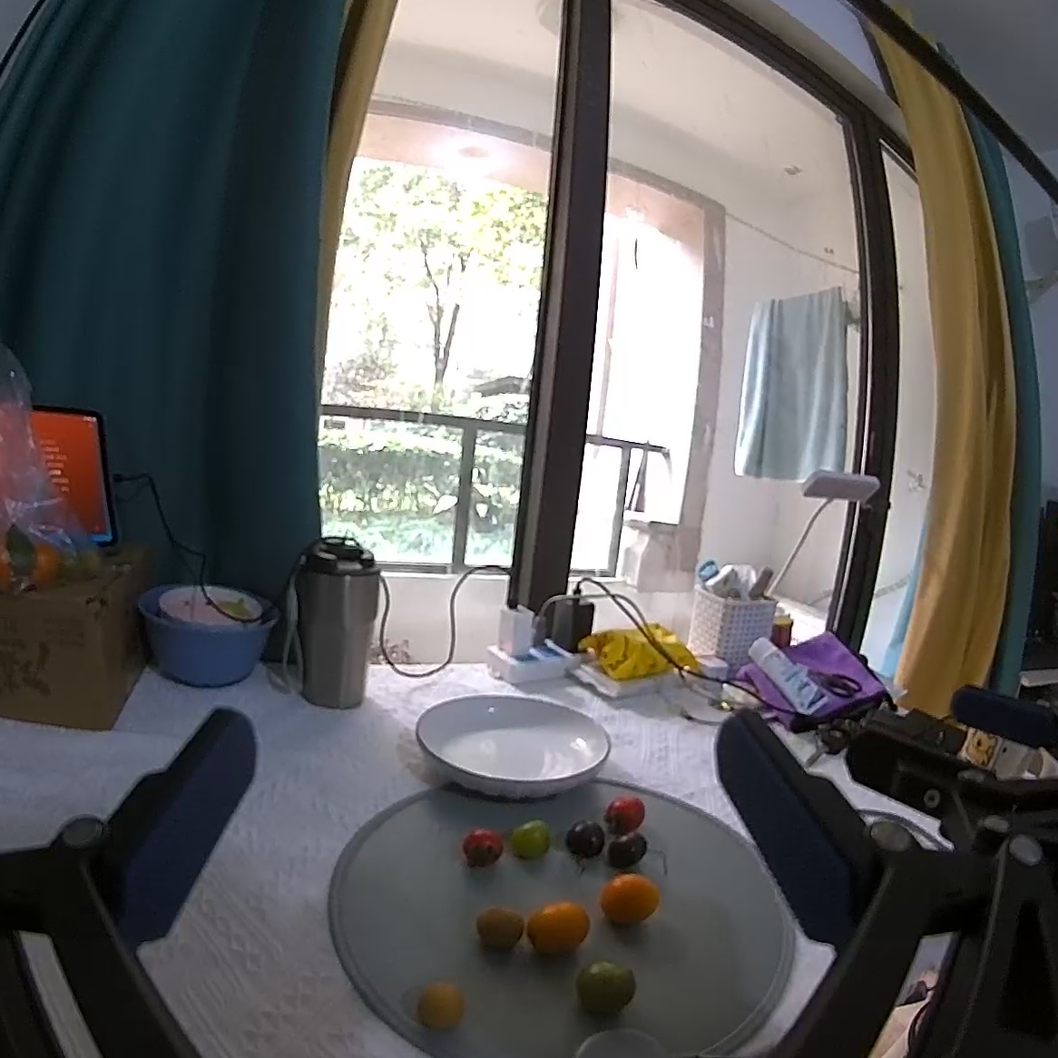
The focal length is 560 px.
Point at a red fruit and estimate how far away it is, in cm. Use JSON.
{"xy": [628, 811], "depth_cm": 38.5}
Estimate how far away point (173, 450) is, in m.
0.607
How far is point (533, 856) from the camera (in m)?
0.353
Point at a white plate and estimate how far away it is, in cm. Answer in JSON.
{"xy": [502, 745], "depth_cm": 52.0}
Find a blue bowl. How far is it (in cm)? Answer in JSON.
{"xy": [200, 655], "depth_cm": 51.8}
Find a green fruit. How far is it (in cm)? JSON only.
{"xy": [602, 987], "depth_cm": 21.7}
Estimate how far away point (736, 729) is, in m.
0.102
